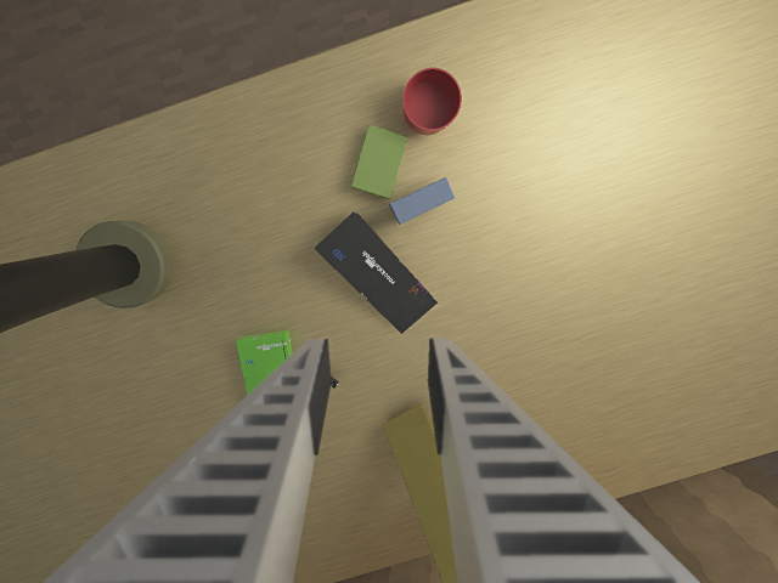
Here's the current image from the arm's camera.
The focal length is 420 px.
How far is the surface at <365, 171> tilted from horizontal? 0°
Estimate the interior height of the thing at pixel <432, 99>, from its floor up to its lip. 3 cm
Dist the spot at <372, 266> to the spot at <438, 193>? 10 cm
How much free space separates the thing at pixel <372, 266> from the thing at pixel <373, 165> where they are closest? 2 cm
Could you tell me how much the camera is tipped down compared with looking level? 78°
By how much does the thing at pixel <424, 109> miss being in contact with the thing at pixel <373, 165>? 1 cm
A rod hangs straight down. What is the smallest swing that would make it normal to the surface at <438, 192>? 0°
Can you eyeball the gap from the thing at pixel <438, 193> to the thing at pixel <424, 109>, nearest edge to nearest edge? 4 cm
